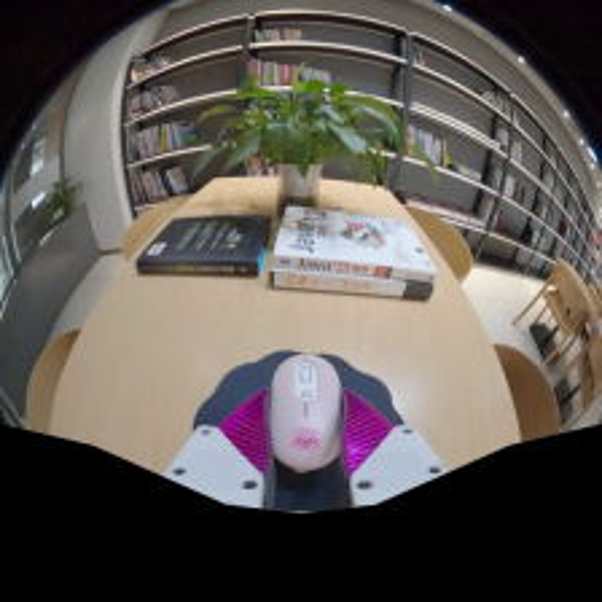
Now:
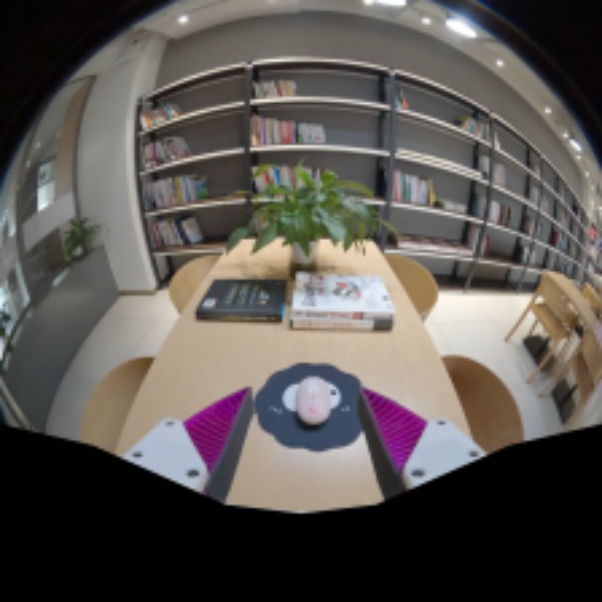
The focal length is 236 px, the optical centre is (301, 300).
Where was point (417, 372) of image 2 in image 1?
[469, 371]
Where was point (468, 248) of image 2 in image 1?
[480, 219]
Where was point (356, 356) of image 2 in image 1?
[379, 340]
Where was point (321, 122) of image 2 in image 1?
[327, 68]
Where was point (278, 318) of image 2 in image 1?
[251, 270]
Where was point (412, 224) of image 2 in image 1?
[422, 184]
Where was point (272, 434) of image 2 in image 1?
hidden
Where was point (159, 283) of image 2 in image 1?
hidden
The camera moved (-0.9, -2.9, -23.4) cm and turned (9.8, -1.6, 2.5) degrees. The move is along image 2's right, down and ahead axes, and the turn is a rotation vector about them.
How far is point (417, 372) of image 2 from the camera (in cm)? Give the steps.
Match in image 1: (469, 371)
Lens distortion: too large to triangulate
Depth: about 46.7 cm
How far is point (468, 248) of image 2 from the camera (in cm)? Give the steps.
Match in image 1: (480, 219)
Lens distortion: too large to triangulate
Depth: about 200.2 cm
